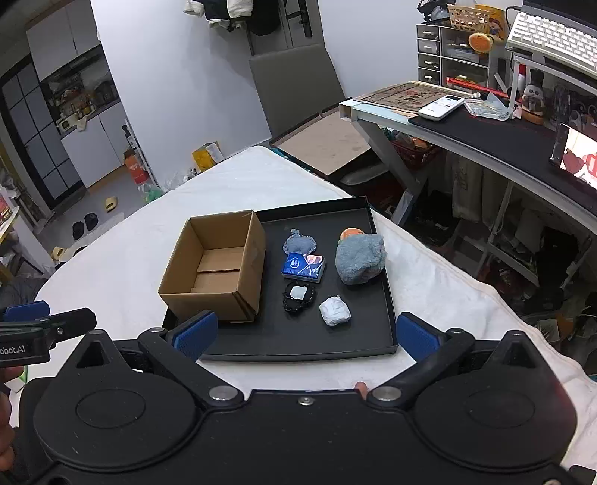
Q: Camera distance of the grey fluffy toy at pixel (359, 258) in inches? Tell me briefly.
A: Depth: 17.6 in.
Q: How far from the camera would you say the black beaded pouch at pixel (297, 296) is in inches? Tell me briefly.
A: Somewhere near 18.7 in.
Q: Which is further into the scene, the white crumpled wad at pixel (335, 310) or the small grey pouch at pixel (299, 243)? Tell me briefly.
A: The small grey pouch is deeper.
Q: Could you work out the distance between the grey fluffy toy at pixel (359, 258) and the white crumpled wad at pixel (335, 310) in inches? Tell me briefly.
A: Somewhere around 3.7 in.
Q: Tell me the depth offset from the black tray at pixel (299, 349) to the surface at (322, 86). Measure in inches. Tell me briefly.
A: by 24.1 in
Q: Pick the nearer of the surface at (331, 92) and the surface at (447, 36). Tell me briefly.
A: Looks like the surface at (447, 36).
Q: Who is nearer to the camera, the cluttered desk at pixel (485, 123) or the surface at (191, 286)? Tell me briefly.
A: Pretty sure it's the cluttered desk at pixel (485, 123).
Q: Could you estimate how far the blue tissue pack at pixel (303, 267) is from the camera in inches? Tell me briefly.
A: The depth is 20.2 in.
